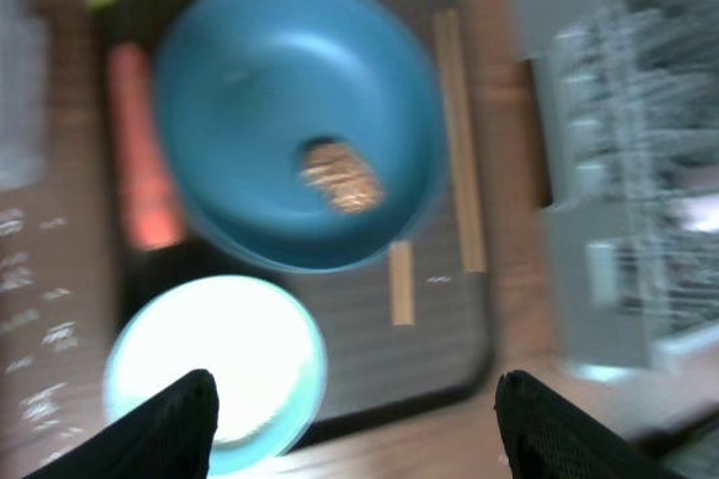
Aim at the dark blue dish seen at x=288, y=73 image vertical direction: Up.
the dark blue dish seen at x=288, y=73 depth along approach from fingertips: 28.0 centimeters.
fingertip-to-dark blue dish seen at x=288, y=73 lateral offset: Left 5.6 centimeters.
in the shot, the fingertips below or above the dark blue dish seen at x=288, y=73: Below.
